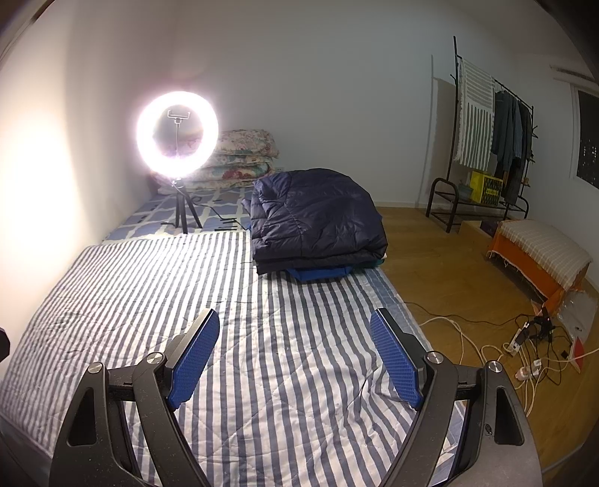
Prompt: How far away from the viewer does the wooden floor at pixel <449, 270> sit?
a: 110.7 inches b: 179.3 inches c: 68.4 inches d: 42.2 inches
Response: d: 42.2 inches

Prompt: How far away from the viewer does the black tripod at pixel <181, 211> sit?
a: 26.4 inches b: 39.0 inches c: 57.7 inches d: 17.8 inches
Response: a: 26.4 inches

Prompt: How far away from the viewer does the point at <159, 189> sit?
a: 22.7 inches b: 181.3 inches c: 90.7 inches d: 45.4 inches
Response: d: 45.4 inches

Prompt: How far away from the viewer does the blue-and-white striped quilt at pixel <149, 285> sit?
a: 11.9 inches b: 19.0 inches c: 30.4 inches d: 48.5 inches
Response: b: 19.0 inches

